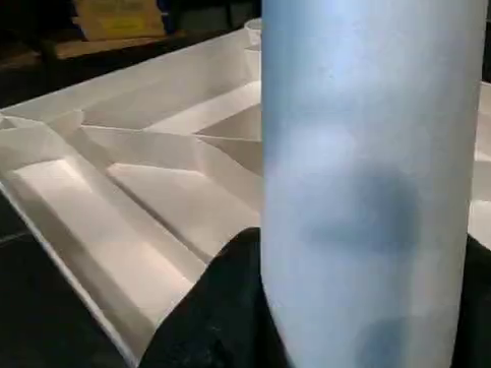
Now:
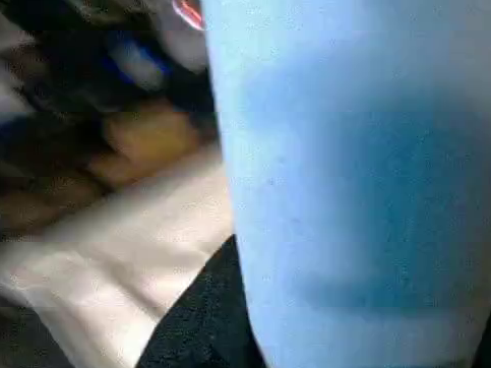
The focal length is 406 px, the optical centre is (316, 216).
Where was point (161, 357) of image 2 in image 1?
on the gripper
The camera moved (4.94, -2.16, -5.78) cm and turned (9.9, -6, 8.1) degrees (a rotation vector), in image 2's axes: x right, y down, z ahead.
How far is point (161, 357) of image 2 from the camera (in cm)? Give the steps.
Same point in image 1: it moves with the camera, so can't triangulate
Estimated depth ≈ 6.2 cm
